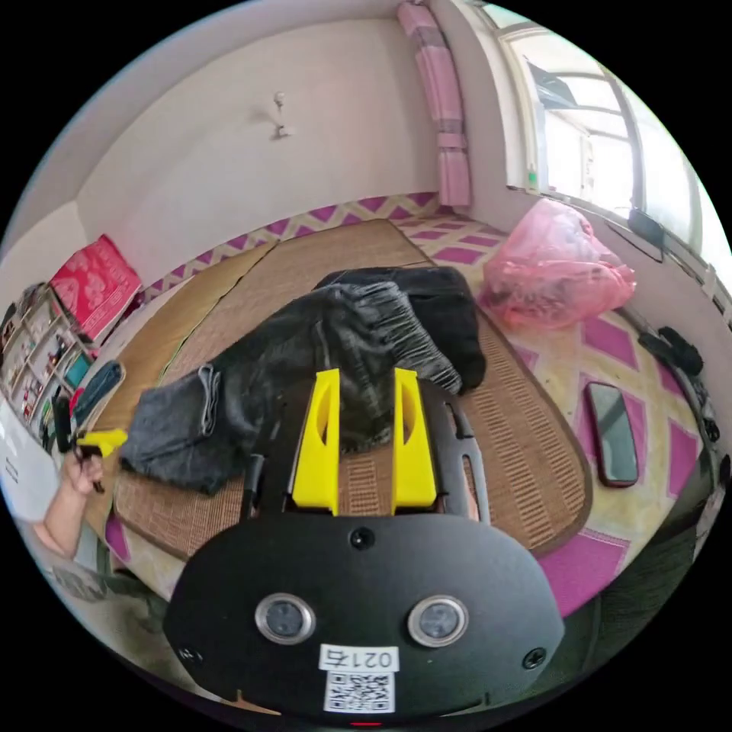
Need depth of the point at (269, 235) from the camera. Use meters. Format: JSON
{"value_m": 1.716}
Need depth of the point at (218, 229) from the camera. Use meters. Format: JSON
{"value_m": 1.599}
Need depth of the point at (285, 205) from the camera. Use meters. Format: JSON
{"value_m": 1.555}
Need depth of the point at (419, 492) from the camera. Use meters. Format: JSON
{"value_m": 0.061}
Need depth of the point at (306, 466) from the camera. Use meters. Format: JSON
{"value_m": 0.068}
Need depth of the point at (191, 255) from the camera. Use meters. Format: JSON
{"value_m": 1.713}
